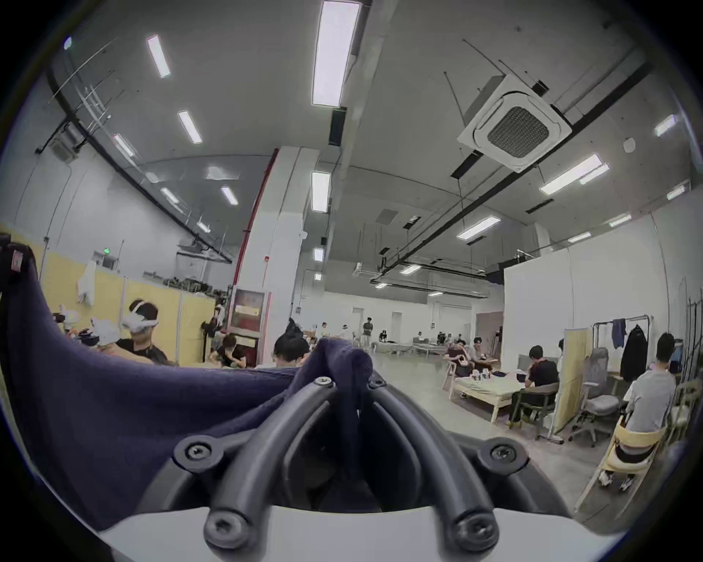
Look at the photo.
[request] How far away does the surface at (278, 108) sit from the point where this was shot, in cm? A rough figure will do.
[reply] 319 centimetres or so.
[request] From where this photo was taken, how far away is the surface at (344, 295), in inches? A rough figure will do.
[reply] 364 inches, roughly.
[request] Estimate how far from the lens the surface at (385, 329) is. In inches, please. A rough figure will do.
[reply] Its depth is about 367 inches.
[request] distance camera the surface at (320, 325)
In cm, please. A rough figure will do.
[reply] It's roughly 883 centimetres from the lens.
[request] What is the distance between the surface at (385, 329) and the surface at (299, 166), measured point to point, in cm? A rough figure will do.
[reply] Just about 755 centimetres.
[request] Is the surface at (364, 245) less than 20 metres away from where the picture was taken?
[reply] yes
